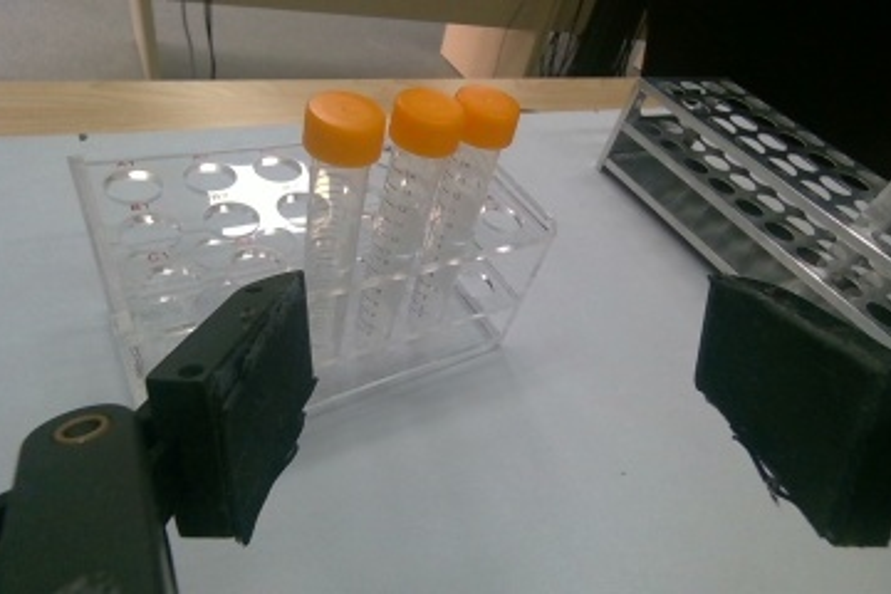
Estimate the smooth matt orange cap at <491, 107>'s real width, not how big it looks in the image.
0.6 inches.
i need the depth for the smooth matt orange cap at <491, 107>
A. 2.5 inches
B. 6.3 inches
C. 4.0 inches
B
